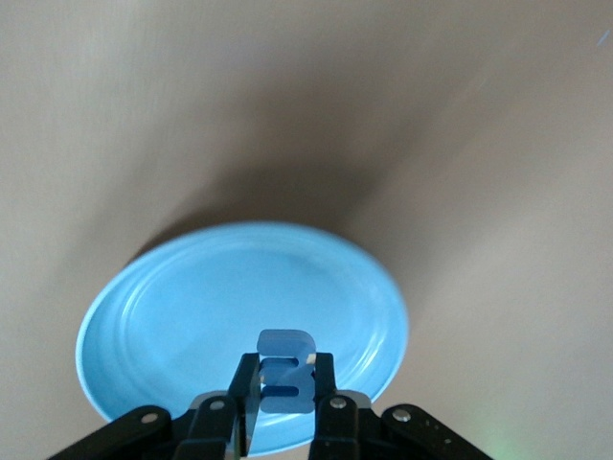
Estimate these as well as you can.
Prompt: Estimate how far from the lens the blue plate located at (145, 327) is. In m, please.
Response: 0.225

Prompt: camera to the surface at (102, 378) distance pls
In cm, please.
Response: 22.0

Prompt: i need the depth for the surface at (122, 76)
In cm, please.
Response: 16.6

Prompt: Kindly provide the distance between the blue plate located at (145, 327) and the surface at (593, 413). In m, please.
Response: 0.447

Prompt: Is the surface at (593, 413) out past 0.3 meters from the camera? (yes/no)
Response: Yes

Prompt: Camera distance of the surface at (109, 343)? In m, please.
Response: 0.217

